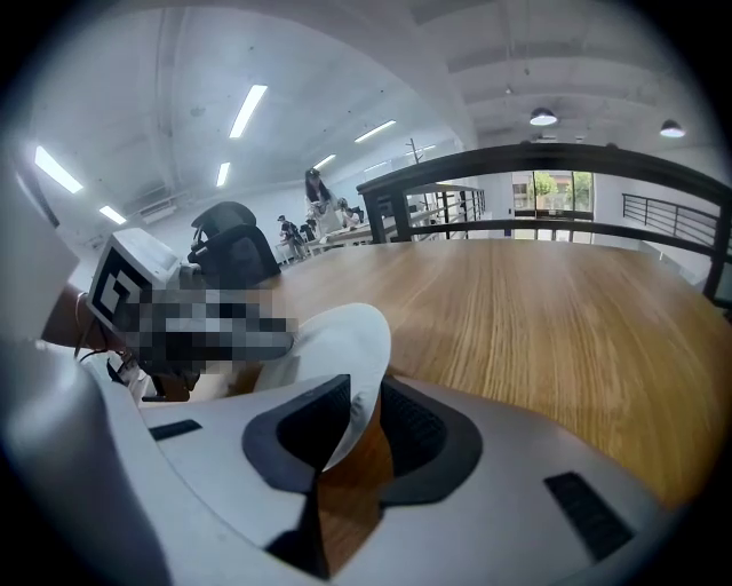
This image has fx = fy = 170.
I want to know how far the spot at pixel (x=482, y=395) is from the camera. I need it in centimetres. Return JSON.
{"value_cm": 10.4}

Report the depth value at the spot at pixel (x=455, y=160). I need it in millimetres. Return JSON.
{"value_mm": 440}

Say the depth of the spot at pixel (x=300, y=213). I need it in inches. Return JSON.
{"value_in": 249.2}

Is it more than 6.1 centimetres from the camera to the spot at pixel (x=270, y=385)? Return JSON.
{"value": true}

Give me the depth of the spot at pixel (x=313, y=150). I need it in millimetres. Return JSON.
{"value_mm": 4516}

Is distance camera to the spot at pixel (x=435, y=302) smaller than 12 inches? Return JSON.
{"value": true}

